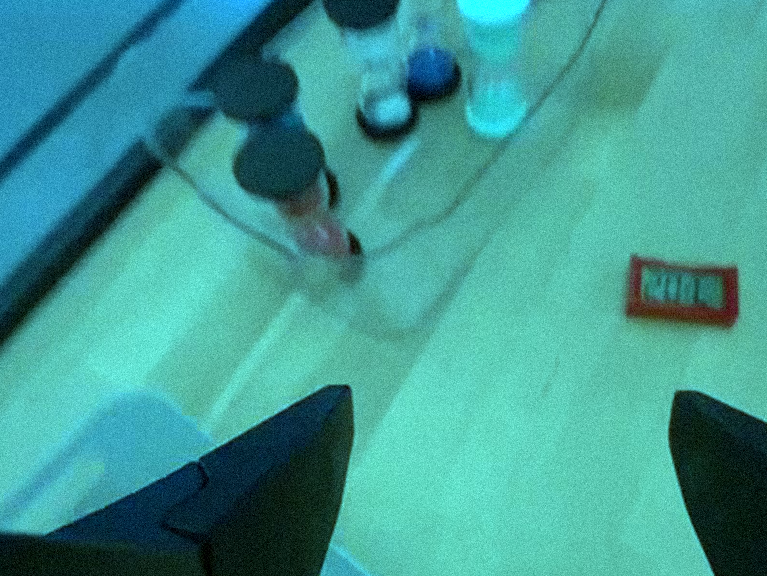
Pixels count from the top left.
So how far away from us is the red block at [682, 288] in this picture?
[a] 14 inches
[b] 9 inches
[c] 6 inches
a
